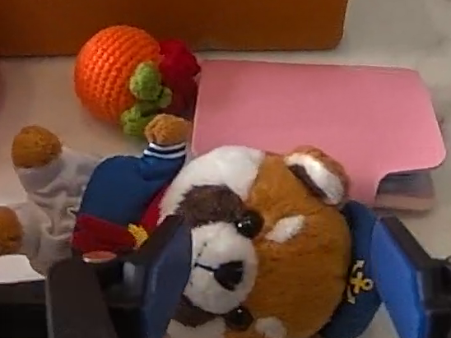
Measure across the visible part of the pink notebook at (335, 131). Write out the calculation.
True size ≈ 10.1 cm
Edges: (196, 111), (445, 147)
Size in pixels = √((445 − 196)² + (147 − 111)²) = 252 px
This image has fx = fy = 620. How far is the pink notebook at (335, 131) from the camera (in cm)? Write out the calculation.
Depth = focal length × true size / size in pixels = 620 × 10.1 / 252 = 24.8 cm
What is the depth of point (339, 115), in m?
0.253
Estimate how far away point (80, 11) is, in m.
0.274
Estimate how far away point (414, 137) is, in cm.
24.5
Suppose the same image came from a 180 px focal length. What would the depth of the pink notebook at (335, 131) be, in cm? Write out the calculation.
Depth = focal length × true size / size in pixels = 180 × 10.1 / 252 = 7.2 cm
